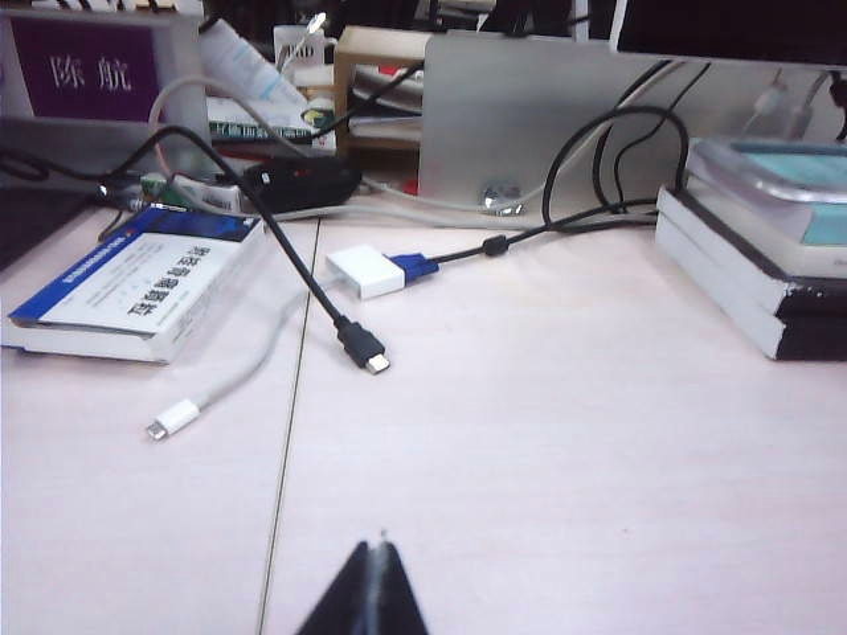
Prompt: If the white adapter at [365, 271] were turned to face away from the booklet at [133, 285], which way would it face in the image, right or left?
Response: right

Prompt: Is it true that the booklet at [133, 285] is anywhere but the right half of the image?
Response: yes

